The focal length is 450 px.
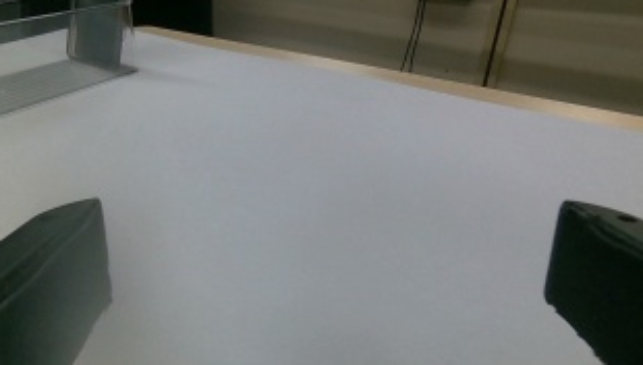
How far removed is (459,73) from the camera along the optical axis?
153.9 centimetres

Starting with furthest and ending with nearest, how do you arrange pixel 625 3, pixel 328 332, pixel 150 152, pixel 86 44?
pixel 625 3 > pixel 86 44 > pixel 150 152 > pixel 328 332

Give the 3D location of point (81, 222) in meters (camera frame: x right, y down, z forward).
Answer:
(-0.043, 0.007, 0.077)

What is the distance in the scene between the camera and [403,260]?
9.13 inches

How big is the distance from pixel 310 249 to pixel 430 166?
123 millimetres

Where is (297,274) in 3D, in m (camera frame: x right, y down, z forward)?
(-0.012, 0.045, 0.219)

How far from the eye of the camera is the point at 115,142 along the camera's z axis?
0.329 m

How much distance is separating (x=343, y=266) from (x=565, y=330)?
0.098 metres

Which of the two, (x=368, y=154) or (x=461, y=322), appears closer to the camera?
(x=461, y=322)

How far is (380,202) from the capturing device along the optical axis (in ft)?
0.908

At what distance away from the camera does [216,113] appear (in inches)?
15.14

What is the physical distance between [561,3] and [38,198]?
149.4 centimetres

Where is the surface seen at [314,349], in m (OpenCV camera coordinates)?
(-0.003, 0.068, 0.183)

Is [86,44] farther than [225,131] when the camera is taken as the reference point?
Yes

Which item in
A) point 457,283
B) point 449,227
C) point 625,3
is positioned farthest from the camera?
point 625,3

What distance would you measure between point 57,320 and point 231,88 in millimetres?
386

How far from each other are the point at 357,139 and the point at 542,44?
1316 millimetres

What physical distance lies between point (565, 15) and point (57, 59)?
1418mm

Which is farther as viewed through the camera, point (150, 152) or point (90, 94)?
point (90, 94)

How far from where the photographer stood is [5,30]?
0.339m

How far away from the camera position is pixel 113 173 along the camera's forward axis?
0.958ft

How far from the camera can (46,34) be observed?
0.369 metres

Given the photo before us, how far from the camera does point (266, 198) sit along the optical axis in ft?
0.904
